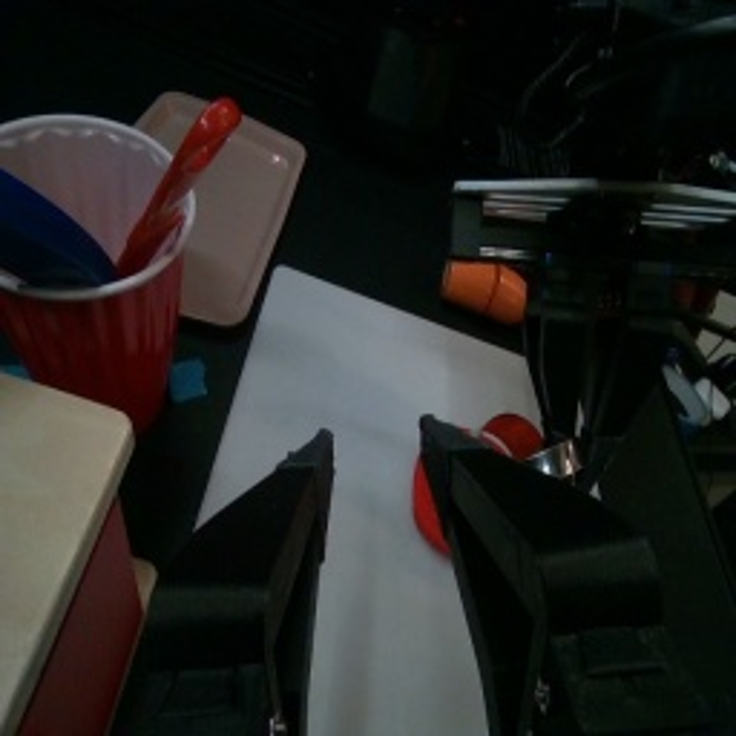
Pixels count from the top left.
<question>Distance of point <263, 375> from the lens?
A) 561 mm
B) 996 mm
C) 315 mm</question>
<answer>C</answer>
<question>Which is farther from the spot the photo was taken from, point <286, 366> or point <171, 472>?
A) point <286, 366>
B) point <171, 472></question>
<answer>A</answer>
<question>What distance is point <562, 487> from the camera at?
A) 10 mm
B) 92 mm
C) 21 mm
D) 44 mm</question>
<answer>B</answer>
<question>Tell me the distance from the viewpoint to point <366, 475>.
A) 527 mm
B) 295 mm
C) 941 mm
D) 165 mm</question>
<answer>B</answer>
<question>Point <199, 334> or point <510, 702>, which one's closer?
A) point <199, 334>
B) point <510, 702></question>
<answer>B</answer>
